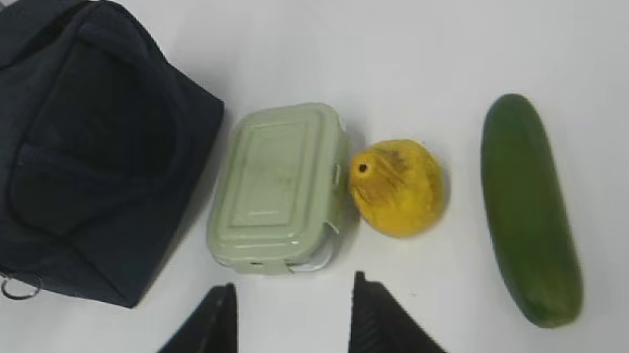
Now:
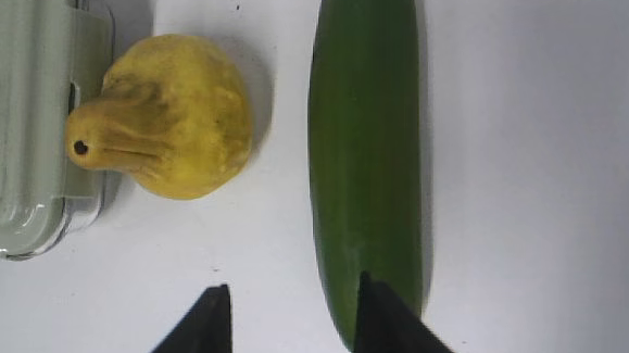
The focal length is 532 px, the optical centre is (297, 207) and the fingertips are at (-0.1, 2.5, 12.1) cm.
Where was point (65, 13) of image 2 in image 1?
[336, 130]
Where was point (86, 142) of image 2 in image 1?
[367, 164]
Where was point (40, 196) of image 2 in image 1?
[314, 221]
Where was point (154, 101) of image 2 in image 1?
[395, 157]
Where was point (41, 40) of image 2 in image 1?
[322, 142]
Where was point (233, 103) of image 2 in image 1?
[434, 170]
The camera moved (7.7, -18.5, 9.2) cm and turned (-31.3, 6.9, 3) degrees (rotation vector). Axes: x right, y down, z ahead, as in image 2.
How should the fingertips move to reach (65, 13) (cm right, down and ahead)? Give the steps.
In image 1: (336, 130)
Lens distortion: small
Without the rotation = (336, 130) rotated by (31.3, -6.9, -3) degrees = (257, -233)
Disparity in y = -233 - 13 = -246 px
Pixels from centre = -233 - 207 = -440 px
Depth = (focal length * move down - pixels from centre * move ahead) / disparity = (532 * (-18.5) - (-440) * 9.2) / (-246) = (-9842 - (-4048)) / (-246) = -5794 / (-246) = 23.6 cm
Right of the camera ≈ -10.1 cm
Down from the camera ≈ -8.5 cm
Offset = (right, down, depth) - fingertips = (-10.1, -8.5, 23.6) - (-0.1, 2.5, 12.1) = (-10.0, -11.0, 11.5) cm
Between the fingers? no
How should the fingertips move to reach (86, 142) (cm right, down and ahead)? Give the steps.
In image 1: (367, 164)
Lens distortion: small
Without the rotation = (367, 164) rotated by (31.3, -6.9, -3) degrees = (298, -179)
Disparity in y = -179 - 142 = -321 px
Pixels from centre = -179 - 207 = -386 px
Depth = (focal length * move down - pixels from centre * move ahead) / disparity = (532 * (-18.5) - (-386) * 9.2) / (-321) = (-9842 - (-3551.2)) / (-321) = -6290.8 / (-321) = 19.6 cm
Right of the camera = (x - centre x) * depth / focal length = (86 - 297) * 19.6 / 532 = -7.8 cm
Down from the camera = (y - centre y) * depth / focal length = (142 - 207) * 19.6 / 532 = -2.4 cm
Offset = (right, down, depth) - fingertips = (-7.8, -2.4, 19.6) - (-0.1, 2.5, 12.1) = (-7.7, -4.9, 7.5) cm
Between the fingers? no
